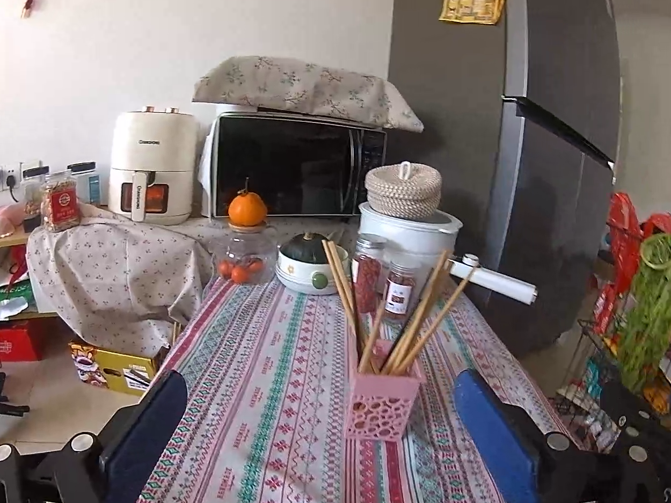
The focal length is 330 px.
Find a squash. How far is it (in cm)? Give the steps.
Location: (246, 210)
Opposite edges: (229, 218), (260, 197)
Span in the image = sqrt((260 - 229)^2 + (218 - 197)^2) = 37 px
True span: about 7.8 cm
Distance from the camera = focal length * true span / span in the image = 330 * 7.8 / 37 = 69.6 cm
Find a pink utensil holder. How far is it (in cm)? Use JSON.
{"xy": [380, 404], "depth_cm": 33.3}
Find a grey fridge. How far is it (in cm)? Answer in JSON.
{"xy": [517, 101], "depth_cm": 60.7}
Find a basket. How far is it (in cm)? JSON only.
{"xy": [407, 191], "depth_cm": 60.0}
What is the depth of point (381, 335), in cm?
57.9
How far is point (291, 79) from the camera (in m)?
0.660
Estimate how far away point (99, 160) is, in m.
0.815
